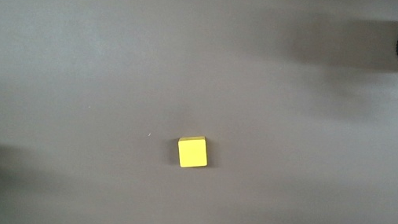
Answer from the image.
Operator: Before I pick it up, is the yellow block at x=192, y=152 wider than 10 centimeters?
Robot: no
Operator: Give me the range from the camera to the yellow block at x=192, y=152. Tell me briefly.
Robot: In this image, the depth of the yellow block at x=192, y=152 is roughly 56.0 centimeters.
